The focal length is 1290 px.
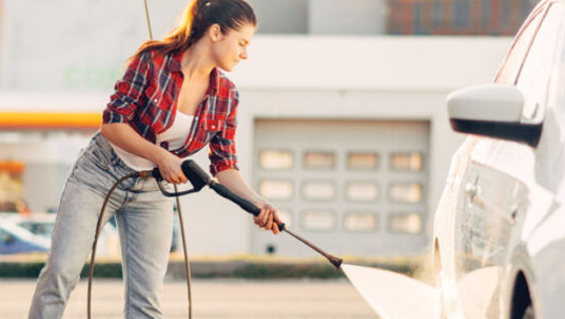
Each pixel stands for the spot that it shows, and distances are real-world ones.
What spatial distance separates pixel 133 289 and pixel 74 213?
1.51ft

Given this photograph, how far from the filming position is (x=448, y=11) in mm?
32943

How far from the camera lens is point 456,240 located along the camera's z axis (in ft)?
15.9

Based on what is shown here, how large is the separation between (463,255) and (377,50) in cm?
2514

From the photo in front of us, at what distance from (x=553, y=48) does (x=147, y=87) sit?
1903 mm

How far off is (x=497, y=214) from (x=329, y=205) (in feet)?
81.6

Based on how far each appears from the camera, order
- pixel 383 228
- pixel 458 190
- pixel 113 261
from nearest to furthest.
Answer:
1. pixel 458 190
2. pixel 113 261
3. pixel 383 228

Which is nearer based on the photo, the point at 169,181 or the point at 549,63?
the point at 549,63

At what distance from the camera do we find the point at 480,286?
4.26m

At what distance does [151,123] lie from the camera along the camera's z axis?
543cm

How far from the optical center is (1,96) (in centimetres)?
3543

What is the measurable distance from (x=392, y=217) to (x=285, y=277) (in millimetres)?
9905

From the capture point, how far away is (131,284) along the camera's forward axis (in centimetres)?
571

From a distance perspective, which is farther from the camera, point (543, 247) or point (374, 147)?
point (374, 147)

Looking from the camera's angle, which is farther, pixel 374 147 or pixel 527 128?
pixel 374 147

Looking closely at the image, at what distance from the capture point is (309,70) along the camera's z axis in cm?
2921

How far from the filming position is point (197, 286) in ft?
56.6

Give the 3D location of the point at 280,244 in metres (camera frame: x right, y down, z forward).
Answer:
(-0.04, 1.90, 28.85)

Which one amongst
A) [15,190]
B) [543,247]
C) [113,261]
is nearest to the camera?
[543,247]

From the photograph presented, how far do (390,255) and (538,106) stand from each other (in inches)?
969

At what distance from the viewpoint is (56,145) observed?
59386 millimetres

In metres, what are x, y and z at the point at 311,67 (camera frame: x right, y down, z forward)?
(0.66, -2.09, 29.25)

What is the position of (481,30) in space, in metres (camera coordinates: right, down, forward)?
(5.11, -3.32, 33.10)
